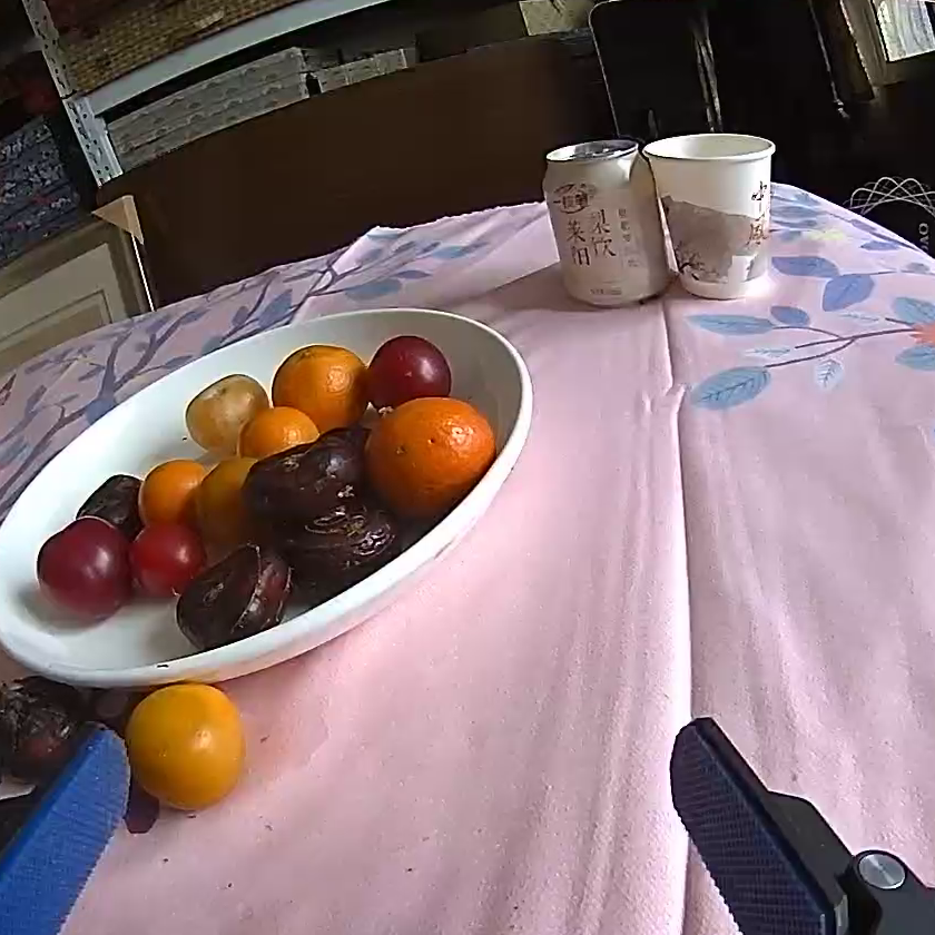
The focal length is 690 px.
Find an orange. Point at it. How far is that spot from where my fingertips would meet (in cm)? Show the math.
Where the fingertips would meet: pixel (407, 726), depth ≈ 12.9 cm
Orange: pixel (431, 448), depth ≈ 22.5 cm
Ahead = object depth - fingertip depth = 22.5 - 12.9 = 9.6 cm
Right of the fingertips ≈ 0.8 cm
Down from the fingertips ≈ -6.6 cm
Total distance = sqrt(ahead^2 + right^2 + down^2) = sqrt(9.6^2 + 0.8^2 + (-6.6)^2) = 11.7 cm
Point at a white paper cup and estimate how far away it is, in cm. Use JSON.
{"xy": [709, 176], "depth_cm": 28.5}
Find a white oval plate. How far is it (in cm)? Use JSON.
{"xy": [10, 603], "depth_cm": 25.4}
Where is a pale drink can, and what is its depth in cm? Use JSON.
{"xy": [598, 181], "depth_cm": 31.9}
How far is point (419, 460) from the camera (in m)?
0.225
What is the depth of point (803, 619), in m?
0.174
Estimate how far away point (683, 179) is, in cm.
29.5
